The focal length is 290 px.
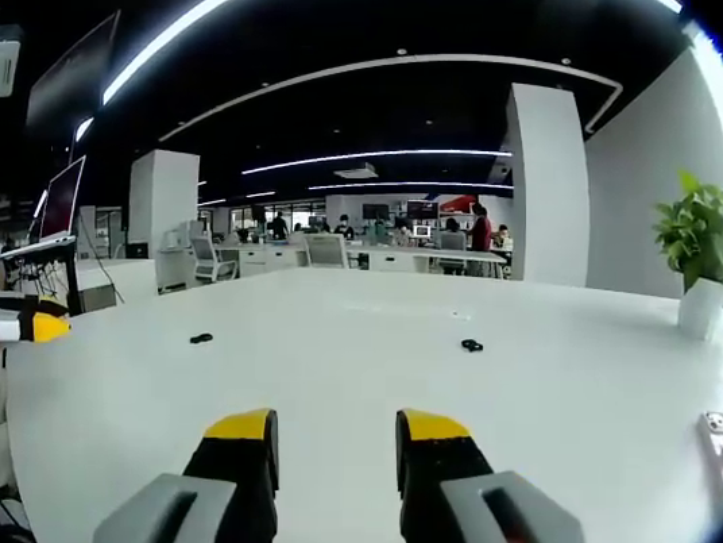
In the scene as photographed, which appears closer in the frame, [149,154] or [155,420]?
[155,420]

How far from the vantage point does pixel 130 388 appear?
20.5 centimetres

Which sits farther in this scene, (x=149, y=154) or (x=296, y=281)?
(x=149, y=154)

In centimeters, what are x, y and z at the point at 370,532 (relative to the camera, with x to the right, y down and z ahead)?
(0.8, 13.8, 10.3)

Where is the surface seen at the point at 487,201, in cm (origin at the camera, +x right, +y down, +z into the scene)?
(235.0, -131.1, 482.7)

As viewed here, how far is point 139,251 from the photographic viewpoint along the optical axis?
3.596 metres

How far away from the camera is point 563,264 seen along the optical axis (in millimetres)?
2332

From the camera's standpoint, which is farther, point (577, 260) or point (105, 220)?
point (105, 220)

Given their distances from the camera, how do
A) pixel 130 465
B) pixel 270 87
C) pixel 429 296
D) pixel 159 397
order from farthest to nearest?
pixel 270 87
pixel 429 296
pixel 159 397
pixel 130 465

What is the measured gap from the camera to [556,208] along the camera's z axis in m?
2.318

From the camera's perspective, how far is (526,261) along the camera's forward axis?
2470mm

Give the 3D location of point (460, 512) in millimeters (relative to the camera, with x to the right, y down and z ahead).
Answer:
(23, 52, 42)

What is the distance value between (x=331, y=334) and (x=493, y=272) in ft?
8.841

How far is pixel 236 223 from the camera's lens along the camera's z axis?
521.8cm

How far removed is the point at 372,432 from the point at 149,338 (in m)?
0.366

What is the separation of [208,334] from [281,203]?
16.616 feet

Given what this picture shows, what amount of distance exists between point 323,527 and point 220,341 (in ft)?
1.054

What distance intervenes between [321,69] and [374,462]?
3.342 m

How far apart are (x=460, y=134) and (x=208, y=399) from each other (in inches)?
179.09

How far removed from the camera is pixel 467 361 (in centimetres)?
33.6

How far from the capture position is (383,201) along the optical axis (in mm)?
5104

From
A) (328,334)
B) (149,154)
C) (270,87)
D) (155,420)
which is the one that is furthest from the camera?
(149,154)

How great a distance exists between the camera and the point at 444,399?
25.0 centimetres
